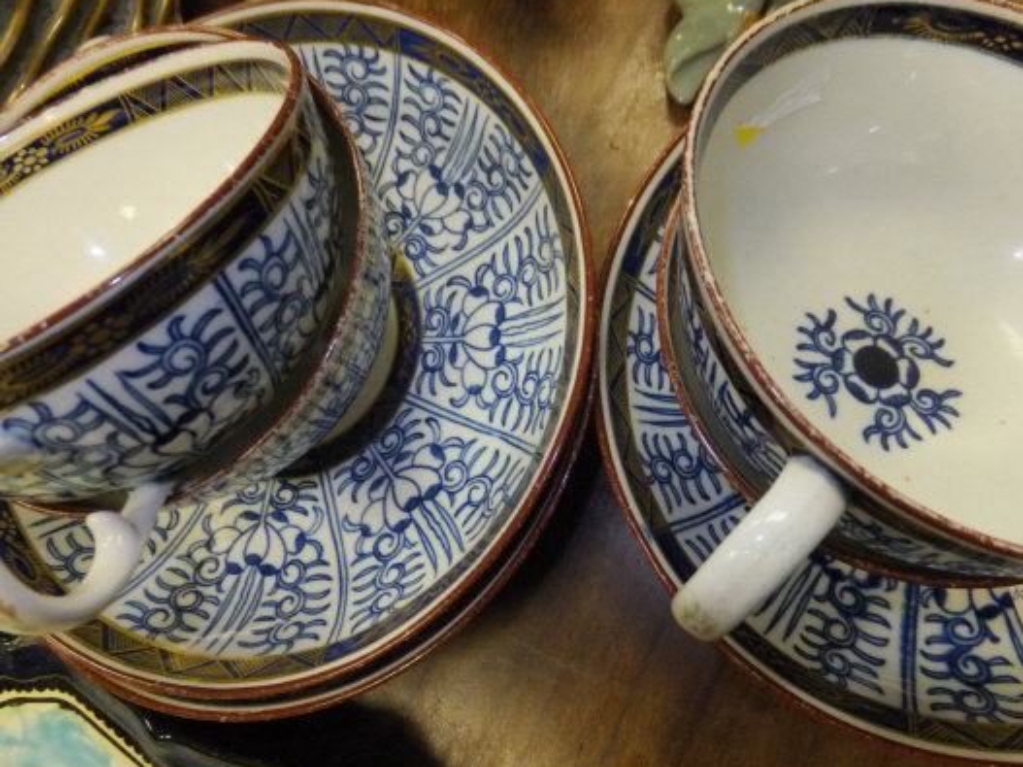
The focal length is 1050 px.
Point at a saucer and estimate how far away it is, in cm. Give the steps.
Location: (431, 418)
Endpoints: (239, 692), (519, 92)
Apparent span = sqrt((519 - 239)**2 + (692 - 92)**2) = 662 px
Physical span ~ 14.6 cm
Distance from the camera = focal length * physical span / apparent span = 1050 * 14.6 / 662 = 23.2 cm
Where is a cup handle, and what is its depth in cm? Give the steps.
Location: (761, 550)
Endpoints: (688, 632), (829, 472)
Apparent span = sqrt((829 - 688)**2 + (632 - 472)**2) = 213 px
Physical span ~ 3.2 cm
Distance from the camera = focal length * physical span / apparent span = 1050 * 3.2 / 213 = 15.8 cm
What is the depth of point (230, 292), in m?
0.180
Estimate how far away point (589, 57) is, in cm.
27.4
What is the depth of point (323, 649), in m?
0.211
